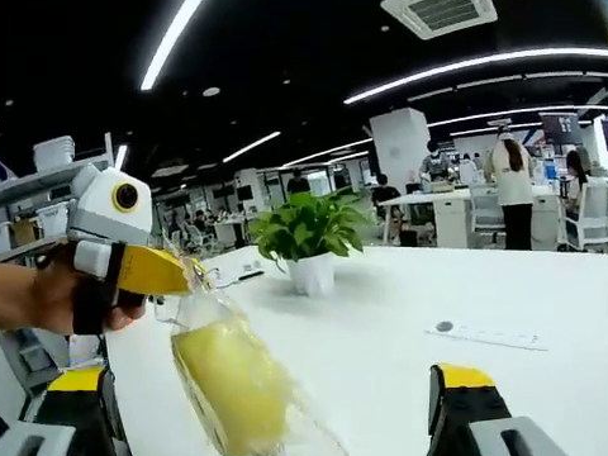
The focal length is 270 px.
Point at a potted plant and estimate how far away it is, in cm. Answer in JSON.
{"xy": [310, 229], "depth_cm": 76.2}
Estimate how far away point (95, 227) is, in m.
0.19
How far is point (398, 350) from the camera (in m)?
0.45
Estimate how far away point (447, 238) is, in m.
2.64
